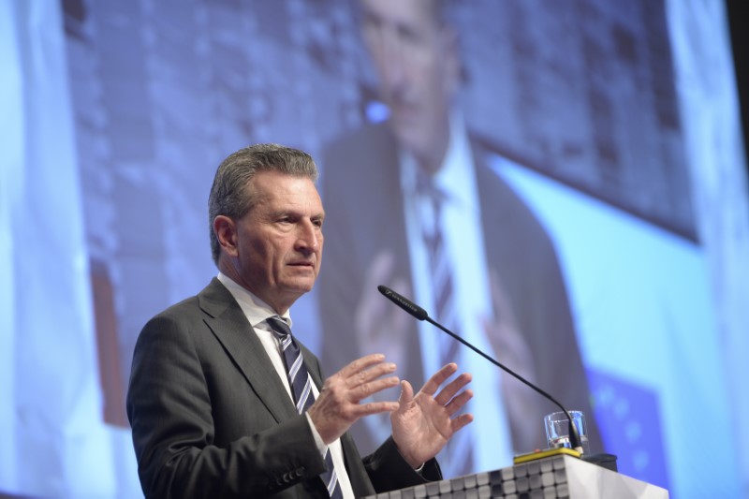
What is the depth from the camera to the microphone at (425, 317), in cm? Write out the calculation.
Edge pixels: (378, 285), (582, 451)
Actual span parallel to the image plane: about 38.7 cm
Span in the image = sqrt((582 - 378)^2 + (451 - 285)^2) = 263 px
Focal length: about 3630 px
Depth = focal length * actual span / span in the image = 3630 * 38.7 / 263 = 534.1 cm
